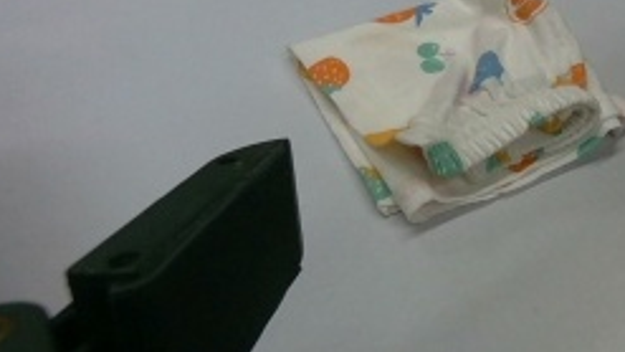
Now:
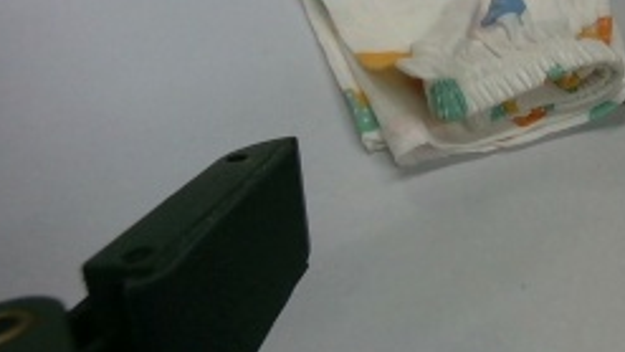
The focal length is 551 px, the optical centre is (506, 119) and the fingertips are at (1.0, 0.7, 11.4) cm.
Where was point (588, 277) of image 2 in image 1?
[595, 294]
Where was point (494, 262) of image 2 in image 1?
[507, 293]
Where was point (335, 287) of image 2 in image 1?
[367, 335]
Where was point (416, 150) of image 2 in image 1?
[424, 207]
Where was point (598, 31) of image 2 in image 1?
[573, 78]
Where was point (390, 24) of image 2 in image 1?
[391, 106]
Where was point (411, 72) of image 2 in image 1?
[407, 141]
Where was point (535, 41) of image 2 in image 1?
[515, 97]
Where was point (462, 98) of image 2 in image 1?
[456, 156]
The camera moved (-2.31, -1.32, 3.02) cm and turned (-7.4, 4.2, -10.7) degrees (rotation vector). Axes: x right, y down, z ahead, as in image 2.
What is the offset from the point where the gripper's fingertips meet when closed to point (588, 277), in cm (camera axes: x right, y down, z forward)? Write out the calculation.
In image 1: (595, 294)
Lens distortion: small
Corrected for the turn = (595, 294) rotated by (7.4, -4.2, 10.7) degrees = (526, 227)
Disparity in x = 526 - 588 = -62 px
Pixels from centre = 526 - 506 = 20 px
Depth = (focal length * move right - pixels from centre * move ahead) / disparity = (551 * (-2.31) - 20 * 3.02) / (-62) = (-1272.81 - 60.4) / (-62) = -1333.21 / (-62) = 21.5 cm
Right of the camera = (x - centre x) * depth / focal length = (588 - 506) * 21.5 / 551 = 3.2 cm
Down from the camera = (y - centre y) * depth / focal length = (277 - 119) * 21.5 / 551 = 6.2 cm
Offset = (right, down, depth) - fingertips = (3.2, 6.2, 21.5) - (1.0, 0.7, 11.4) = (2.2, 5.5, 10.1) cm
Would the fingertips close on that exact spot? no
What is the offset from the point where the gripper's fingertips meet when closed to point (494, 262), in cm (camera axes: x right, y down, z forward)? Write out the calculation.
In image 1: (507, 293)
Lens distortion: small
Corrected for the turn = (507, 293) rotated by (7.4, -4.2, 10.7) degrees = (442, 212)
Disparity in x = 442 - 494 = -52 px
Pixels from centre = 442 - 506 = -64 px
Depth = (focal length * move right - pixels from centre * move ahead) / disparity = (551 * (-2.31) - (-64) * 3.02) / (-52) = (-1272.81 - (-193.28)) / (-52) = -1079.53 / (-52) = 20.8 cm
Right of the camera = (x - centre x) * depth / focal length = (494 - 506) * 20.8 / 551 = -0.5 cm
Down from the camera = (y - centre y) * depth / focal length = (262 - 119) * 20.8 / 551 = 5.4 cm
Offset = (right, down, depth) - fingertips = (-0.5, 5.4, 20.8) - (1.0, 0.7, 11.4) = (-1.5, 4.7, 9.4) cm
Would the fingertips close on that exact spot? no
